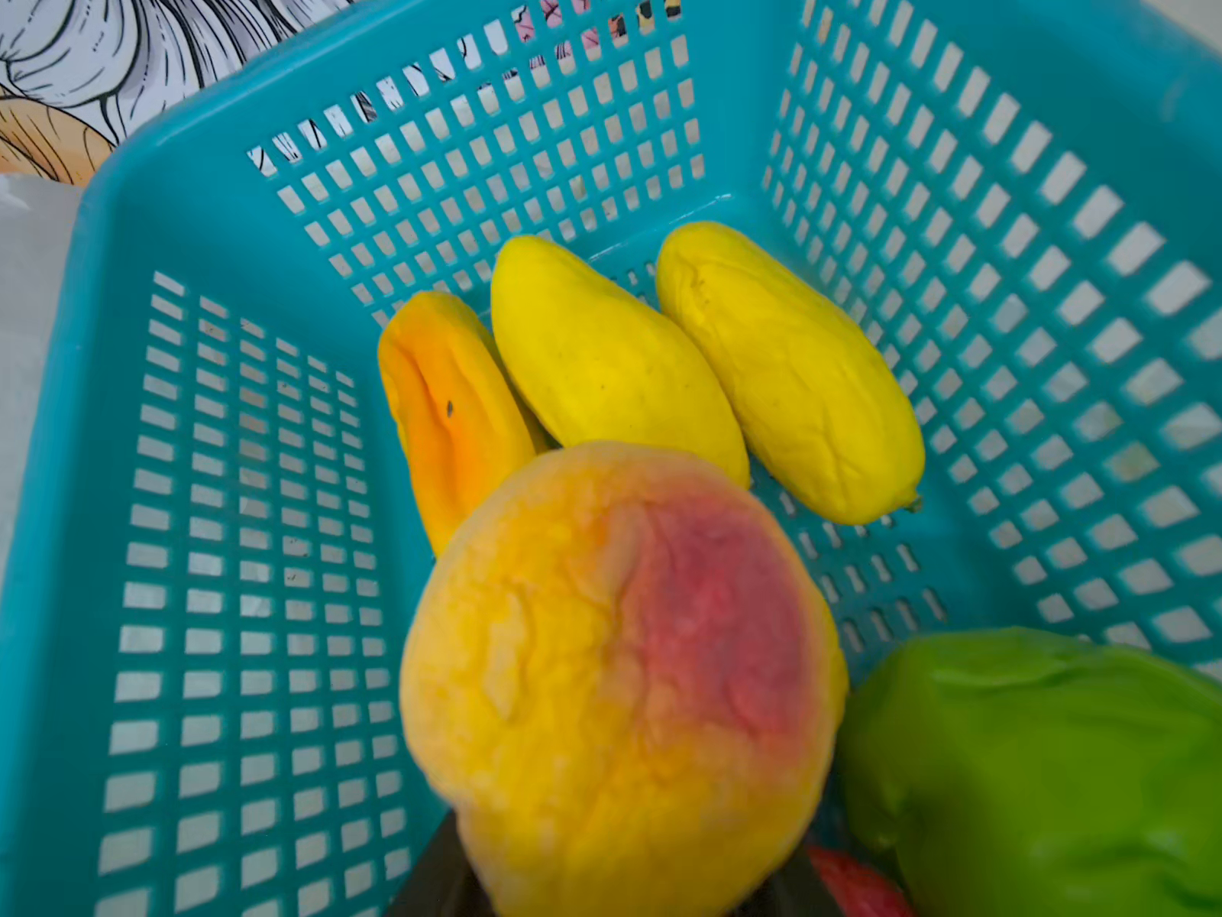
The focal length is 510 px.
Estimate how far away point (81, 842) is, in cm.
10.3
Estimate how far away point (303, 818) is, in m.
0.140
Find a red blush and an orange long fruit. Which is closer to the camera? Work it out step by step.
Red blush: at (726, 620), depth ~ 6.7 cm
Orange long fruit: at (448, 420), depth ~ 17.2 cm
Depths: 6.7 < 17.2
Closer: red blush
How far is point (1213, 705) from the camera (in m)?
0.091
